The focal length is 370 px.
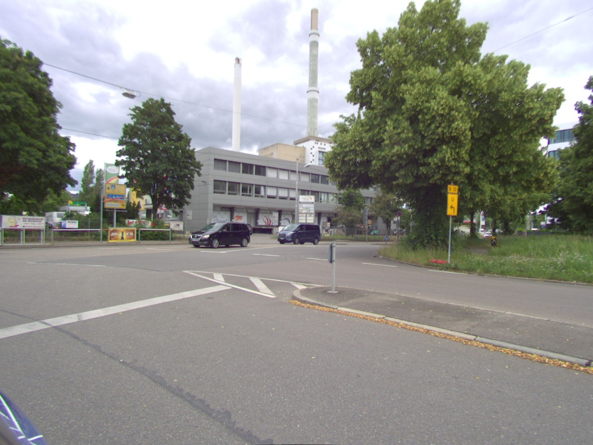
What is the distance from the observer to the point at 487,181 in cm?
1692

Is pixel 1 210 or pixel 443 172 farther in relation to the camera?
pixel 1 210

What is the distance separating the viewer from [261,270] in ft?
40.5

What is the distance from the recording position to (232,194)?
6034 centimetres

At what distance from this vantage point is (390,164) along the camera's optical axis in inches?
771

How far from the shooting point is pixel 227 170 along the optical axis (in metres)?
56.9

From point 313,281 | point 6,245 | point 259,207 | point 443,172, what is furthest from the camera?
point 259,207

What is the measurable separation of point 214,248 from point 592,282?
58.3 ft

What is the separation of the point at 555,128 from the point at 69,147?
29.5m

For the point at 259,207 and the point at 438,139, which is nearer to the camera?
the point at 438,139

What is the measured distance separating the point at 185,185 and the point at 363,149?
1759 cm

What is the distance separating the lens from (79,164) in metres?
25.5

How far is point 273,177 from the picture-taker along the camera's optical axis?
62.7m

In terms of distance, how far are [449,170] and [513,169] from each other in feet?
9.47

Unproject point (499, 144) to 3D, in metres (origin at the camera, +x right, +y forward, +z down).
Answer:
(9.10, 16.56, -3.41)

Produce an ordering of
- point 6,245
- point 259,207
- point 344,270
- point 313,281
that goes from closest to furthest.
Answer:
point 313,281, point 344,270, point 6,245, point 259,207

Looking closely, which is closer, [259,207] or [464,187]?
[464,187]

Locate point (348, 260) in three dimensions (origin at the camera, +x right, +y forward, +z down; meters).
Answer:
(2.51, 17.79, 1.80)

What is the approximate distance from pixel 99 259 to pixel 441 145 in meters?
15.2

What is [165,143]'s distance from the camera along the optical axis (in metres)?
31.1

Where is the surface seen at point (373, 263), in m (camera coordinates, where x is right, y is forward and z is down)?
(3.51, 16.99, 1.83)

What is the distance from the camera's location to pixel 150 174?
1209 inches

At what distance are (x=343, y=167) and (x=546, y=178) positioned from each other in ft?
30.3
